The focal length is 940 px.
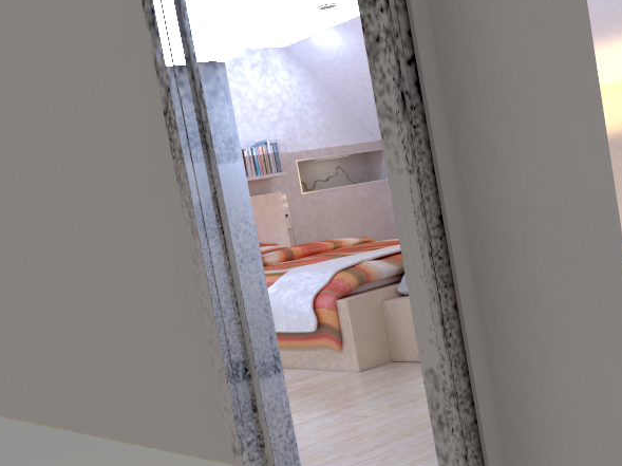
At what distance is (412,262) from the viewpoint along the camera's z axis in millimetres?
2111

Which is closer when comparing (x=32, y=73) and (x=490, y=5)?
(x=490, y=5)

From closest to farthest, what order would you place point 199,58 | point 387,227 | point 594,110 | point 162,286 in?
point 594,110 < point 199,58 < point 162,286 < point 387,227

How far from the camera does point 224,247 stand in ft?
9.49

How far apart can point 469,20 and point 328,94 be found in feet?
20.8

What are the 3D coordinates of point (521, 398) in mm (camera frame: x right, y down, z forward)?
(490, 386, 2143)

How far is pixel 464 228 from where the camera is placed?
7.23ft

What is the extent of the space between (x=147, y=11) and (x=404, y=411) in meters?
1.71

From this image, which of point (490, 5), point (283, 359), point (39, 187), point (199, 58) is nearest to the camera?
point (490, 5)

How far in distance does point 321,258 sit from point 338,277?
102cm

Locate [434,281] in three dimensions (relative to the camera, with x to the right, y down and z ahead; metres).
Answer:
(0.29, 0.11, 2.17)

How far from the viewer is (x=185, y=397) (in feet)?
11.4

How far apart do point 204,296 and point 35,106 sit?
1.66m

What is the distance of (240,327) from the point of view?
2.90 meters

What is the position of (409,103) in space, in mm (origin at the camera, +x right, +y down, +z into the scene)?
(227, -299, 2175)

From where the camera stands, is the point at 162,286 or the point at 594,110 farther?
the point at 162,286

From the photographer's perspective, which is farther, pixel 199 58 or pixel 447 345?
pixel 199 58

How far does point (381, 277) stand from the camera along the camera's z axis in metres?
4.74

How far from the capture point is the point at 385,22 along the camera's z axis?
2.07m

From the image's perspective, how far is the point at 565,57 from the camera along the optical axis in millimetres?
1907

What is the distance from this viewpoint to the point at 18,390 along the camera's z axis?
4.95 m

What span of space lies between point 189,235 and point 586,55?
4.67ft

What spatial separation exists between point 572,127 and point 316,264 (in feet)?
10.5
